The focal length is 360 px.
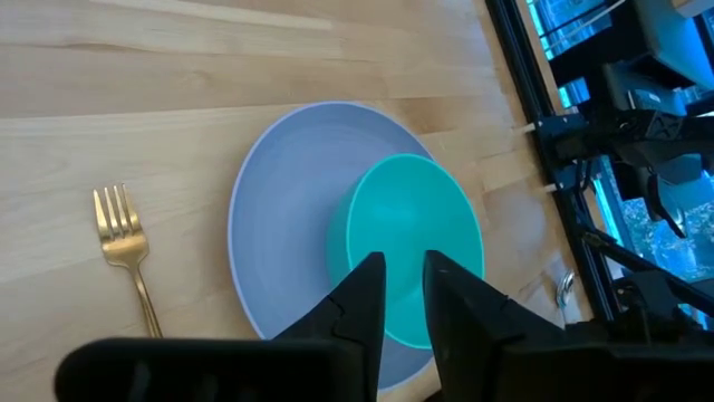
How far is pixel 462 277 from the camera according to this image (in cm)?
8.4

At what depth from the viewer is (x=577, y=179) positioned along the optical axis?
2.056 ft

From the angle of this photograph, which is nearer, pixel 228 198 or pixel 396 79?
pixel 228 198

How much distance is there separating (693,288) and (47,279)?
2.403ft

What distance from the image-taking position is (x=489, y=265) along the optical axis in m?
0.466

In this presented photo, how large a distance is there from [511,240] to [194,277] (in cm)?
42.0

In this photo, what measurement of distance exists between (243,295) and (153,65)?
0.605ft

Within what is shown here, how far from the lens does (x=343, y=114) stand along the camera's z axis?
33.9 cm

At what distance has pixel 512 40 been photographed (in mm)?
627

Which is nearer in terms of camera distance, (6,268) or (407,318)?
(6,268)

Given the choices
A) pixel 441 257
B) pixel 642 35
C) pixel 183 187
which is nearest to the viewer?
pixel 441 257

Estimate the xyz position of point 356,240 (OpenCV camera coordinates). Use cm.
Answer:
(-0.3, 3.3, 32.7)

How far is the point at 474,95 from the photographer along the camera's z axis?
1.763 feet

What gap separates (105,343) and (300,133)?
294 mm

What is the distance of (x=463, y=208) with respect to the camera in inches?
13.03

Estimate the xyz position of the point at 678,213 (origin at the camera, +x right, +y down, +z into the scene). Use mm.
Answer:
(688, 20, 771)

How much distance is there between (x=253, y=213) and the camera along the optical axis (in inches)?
10.99

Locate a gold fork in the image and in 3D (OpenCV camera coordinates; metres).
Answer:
(124, 248), at (-0.151, 0.028, 0.229)
